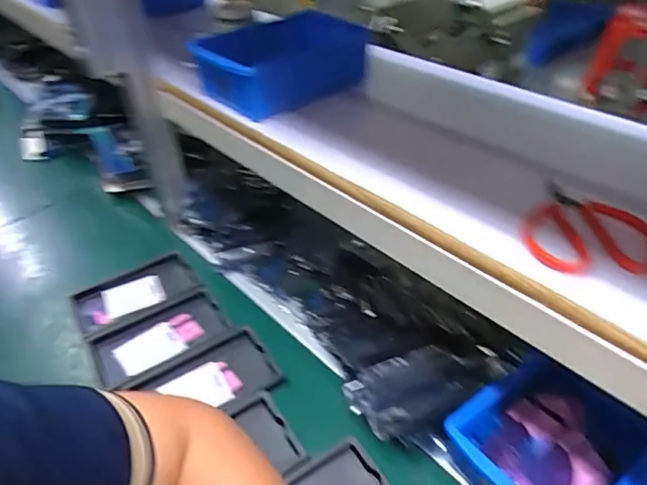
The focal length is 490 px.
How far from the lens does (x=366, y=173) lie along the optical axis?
0.53 metres

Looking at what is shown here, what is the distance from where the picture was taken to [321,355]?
57.1 cm

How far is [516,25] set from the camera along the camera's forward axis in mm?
1599

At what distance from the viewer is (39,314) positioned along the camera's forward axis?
87.2cm

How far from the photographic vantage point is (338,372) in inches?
21.81

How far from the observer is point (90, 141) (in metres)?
0.91

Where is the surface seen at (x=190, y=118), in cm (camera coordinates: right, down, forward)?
(-16.8, -15.7, 62.1)

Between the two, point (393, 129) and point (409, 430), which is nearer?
point (409, 430)

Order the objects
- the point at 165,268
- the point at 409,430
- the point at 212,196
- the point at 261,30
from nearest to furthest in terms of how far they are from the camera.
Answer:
the point at 409,430 < the point at 261,30 < the point at 165,268 < the point at 212,196

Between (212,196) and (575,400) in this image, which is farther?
(212,196)

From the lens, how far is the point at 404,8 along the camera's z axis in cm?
125.0

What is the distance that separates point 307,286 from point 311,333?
7.4cm

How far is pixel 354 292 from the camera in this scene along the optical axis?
23.91 inches

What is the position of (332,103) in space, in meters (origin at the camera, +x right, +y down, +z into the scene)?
(0.010, -0.160, 0.561)

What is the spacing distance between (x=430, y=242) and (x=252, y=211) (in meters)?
0.41

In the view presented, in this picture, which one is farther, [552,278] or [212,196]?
[212,196]

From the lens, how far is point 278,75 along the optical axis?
0.55 meters

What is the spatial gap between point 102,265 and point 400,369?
1.890ft

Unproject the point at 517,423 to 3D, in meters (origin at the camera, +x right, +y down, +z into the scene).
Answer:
(0.191, 0.179, 0.480)

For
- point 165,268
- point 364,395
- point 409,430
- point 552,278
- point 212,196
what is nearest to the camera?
point 552,278

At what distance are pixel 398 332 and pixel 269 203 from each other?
31.2 centimetres

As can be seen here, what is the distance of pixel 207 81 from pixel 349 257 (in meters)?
0.29

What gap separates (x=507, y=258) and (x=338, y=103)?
282 mm
